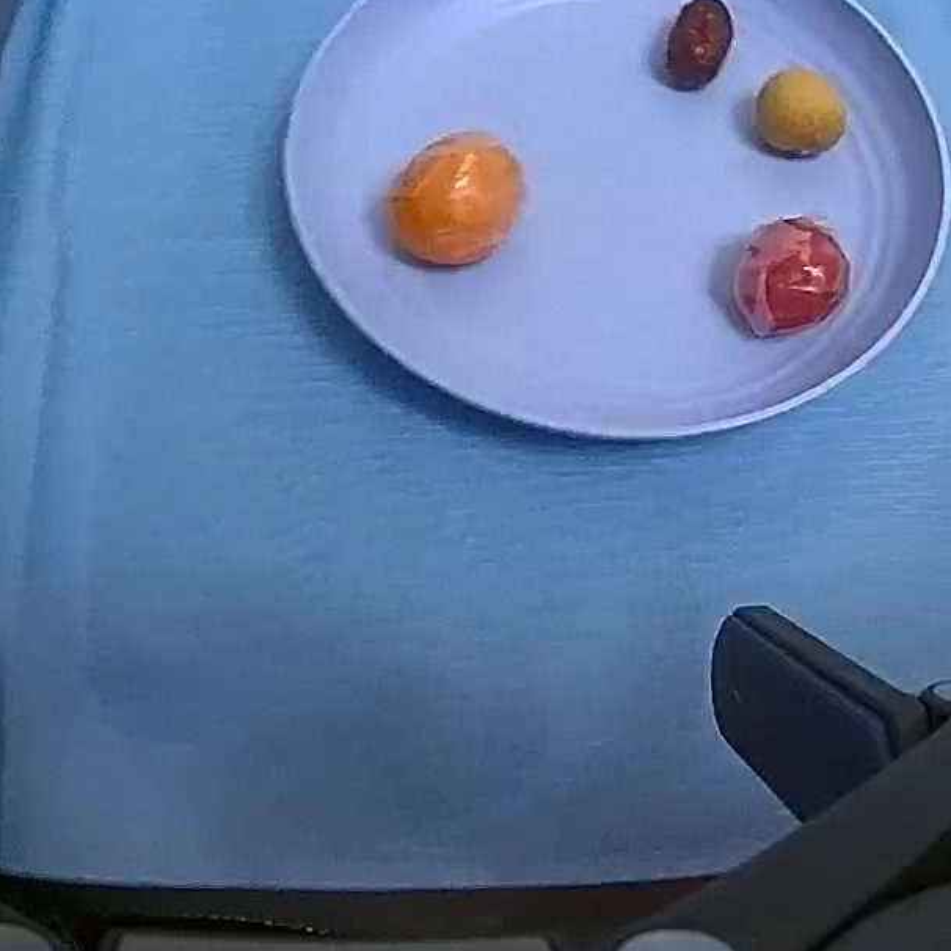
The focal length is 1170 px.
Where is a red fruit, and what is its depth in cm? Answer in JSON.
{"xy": [788, 275], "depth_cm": 29.7}
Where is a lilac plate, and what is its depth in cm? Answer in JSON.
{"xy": [534, 369], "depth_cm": 31.8}
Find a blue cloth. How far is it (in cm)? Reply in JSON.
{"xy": [534, 573], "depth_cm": 29.2}
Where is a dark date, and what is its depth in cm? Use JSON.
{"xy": [694, 40], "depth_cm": 34.9}
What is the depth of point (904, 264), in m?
0.30
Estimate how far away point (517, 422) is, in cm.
31.1
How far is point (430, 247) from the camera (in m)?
0.33
